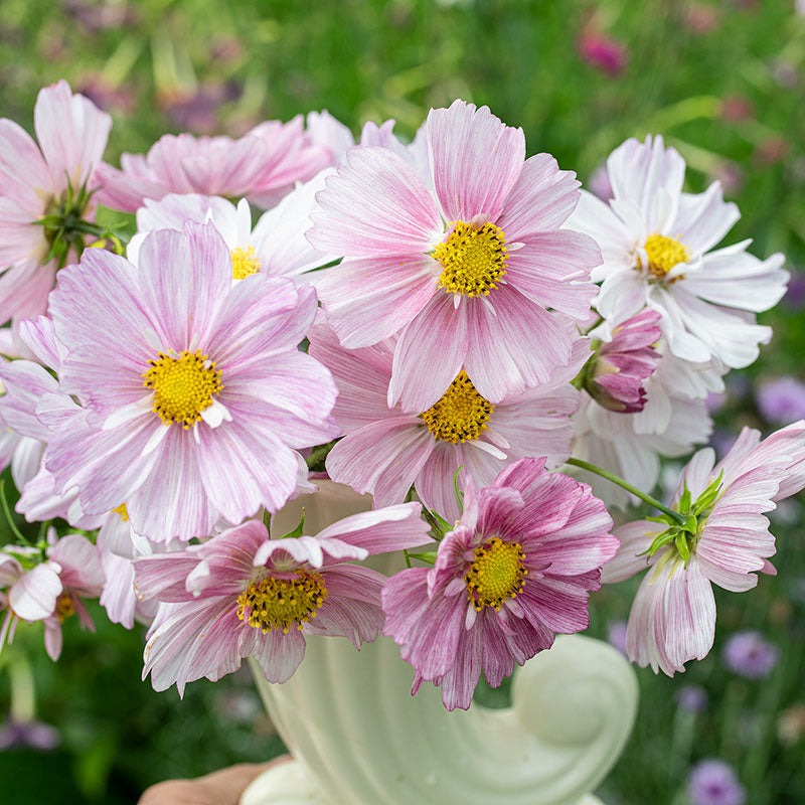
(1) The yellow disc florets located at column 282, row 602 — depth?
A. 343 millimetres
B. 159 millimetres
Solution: A.
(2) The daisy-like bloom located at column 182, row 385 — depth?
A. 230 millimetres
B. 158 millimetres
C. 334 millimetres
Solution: C.
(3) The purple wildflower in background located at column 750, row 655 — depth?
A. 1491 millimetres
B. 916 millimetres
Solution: B.
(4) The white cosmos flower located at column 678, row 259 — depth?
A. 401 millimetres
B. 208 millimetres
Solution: A.
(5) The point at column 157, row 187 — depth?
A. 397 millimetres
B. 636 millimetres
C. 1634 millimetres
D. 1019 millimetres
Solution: A.
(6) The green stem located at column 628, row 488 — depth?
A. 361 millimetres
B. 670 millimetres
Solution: A.
